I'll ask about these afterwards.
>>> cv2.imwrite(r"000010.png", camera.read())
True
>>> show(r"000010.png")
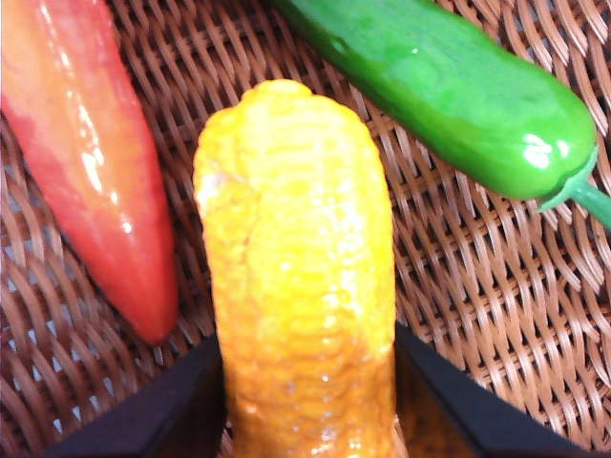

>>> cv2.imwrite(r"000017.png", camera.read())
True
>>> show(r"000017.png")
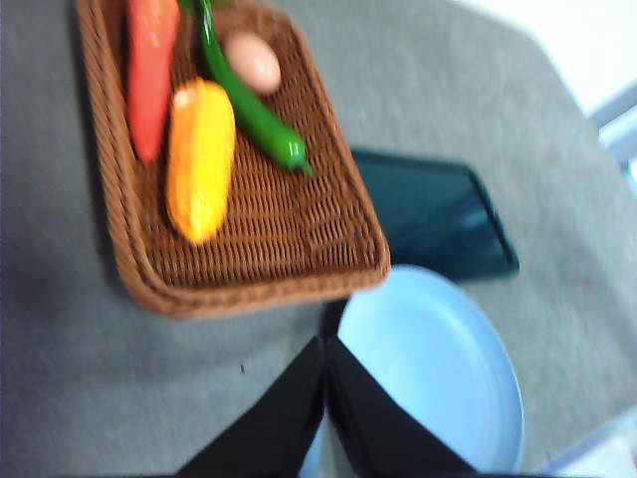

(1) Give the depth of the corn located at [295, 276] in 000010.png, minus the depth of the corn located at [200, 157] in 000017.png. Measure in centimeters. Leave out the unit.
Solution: -22.1
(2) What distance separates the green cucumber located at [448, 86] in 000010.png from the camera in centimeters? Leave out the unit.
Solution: 11.1
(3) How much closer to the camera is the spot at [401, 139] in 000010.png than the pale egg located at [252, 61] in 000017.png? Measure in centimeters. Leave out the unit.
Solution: 26.3
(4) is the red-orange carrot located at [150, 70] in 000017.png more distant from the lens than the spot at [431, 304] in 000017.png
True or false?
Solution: False.
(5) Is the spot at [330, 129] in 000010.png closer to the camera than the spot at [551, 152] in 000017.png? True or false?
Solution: True.
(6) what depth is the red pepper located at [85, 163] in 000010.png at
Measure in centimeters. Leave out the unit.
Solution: 10.9
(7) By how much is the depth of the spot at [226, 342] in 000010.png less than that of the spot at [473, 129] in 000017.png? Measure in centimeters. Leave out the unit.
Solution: 58.1
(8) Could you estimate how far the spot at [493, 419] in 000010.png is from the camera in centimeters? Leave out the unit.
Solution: 7.4
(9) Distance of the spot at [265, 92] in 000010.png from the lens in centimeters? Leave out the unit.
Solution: 9.2
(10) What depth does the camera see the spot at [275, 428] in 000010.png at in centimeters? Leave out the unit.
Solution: 8.7
